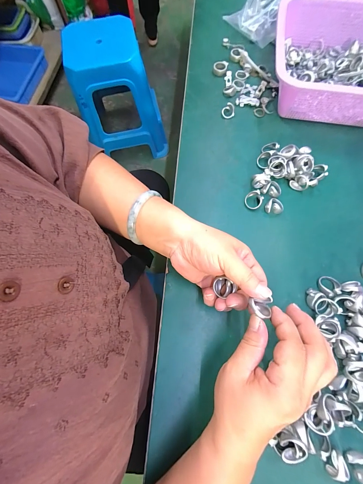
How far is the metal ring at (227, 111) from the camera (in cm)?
39.1
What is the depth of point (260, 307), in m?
0.205
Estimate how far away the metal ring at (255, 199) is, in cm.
32.7
